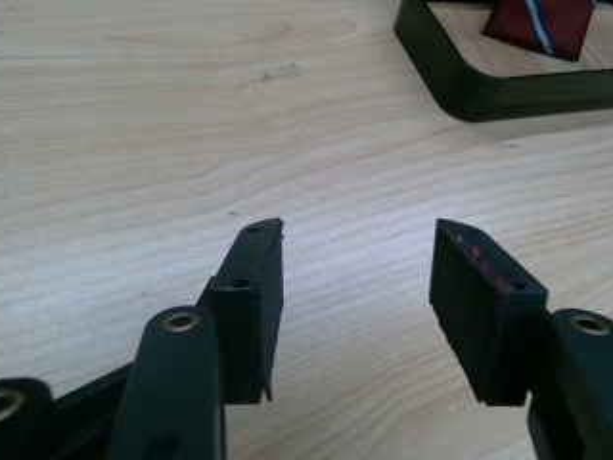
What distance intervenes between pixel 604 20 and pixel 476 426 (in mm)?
309

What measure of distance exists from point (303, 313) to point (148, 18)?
0.607 ft

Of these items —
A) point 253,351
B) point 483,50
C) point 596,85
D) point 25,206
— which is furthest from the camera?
point 483,50

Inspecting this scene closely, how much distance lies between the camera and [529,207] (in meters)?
0.201

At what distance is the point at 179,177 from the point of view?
0.179 meters

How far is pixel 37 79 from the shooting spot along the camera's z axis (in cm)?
19.4

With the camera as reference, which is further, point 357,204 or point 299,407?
point 357,204

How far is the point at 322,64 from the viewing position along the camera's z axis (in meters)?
0.233

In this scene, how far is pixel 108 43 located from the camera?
214mm

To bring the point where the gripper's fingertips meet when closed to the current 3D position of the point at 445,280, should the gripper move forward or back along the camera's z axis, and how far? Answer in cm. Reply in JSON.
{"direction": "back", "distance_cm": 2.0}

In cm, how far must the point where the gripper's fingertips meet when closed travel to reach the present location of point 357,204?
7.7

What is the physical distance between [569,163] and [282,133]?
15.8 cm

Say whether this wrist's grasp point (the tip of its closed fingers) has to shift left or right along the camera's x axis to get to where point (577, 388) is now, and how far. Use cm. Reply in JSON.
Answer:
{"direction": "right", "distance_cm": 2.4}

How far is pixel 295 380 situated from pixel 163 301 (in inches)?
2.17

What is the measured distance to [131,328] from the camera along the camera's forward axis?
0.145 m

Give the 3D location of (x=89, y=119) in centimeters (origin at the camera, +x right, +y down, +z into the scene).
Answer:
(-9.7, -4.9, 18.7)

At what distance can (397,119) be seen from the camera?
21.9 centimetres

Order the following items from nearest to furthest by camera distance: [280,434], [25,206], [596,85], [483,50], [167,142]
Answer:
[280,434] → [25,206] → [167,142] → [596,85] → [483,50]

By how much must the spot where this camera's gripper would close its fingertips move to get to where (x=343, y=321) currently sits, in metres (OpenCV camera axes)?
(0.001, 0.027, 0.045)

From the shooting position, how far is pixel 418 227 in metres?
0.186

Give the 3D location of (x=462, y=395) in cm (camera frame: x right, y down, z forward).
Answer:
(5.7, 6.1, 15.0)

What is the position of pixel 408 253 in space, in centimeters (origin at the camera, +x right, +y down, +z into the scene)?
(4.4, 1.0, 17.7)

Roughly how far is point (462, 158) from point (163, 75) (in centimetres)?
15.7

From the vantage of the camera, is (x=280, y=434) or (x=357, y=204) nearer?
(x=280, y=434)

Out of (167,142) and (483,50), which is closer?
(167,142)

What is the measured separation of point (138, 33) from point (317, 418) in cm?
20.8

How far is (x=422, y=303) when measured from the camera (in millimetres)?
166
